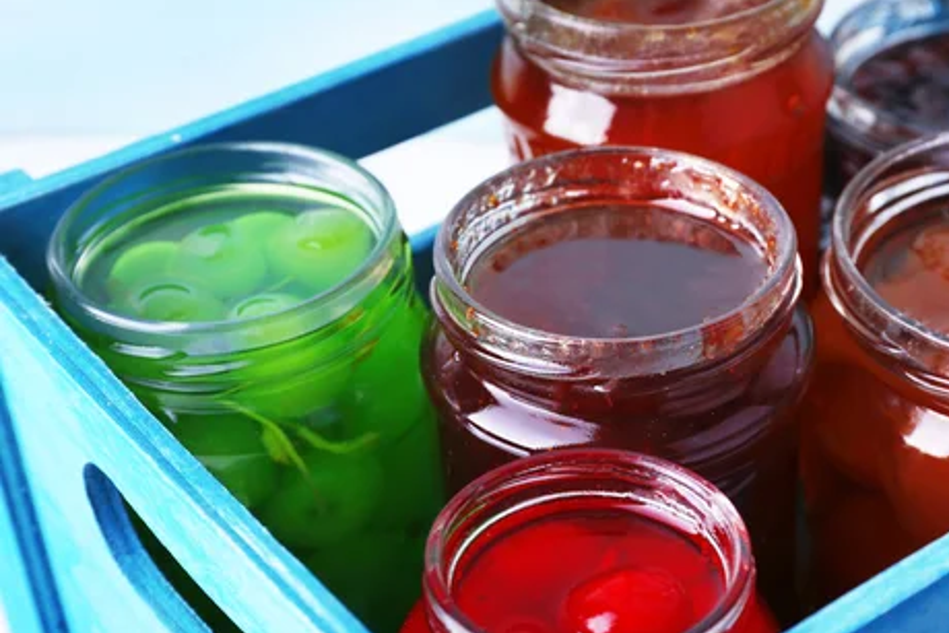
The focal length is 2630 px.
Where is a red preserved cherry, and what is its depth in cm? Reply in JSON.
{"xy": [628, 611], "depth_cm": 48.6}
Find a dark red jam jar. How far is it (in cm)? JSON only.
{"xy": [626, 326], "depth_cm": 53.1}
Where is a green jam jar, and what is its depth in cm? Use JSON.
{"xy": [273, 347], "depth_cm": 54.4}
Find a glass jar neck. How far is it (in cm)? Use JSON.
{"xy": [617, 190], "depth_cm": 57.2}
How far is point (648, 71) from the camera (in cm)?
57.4
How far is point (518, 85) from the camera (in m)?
0.601
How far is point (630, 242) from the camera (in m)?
0.564
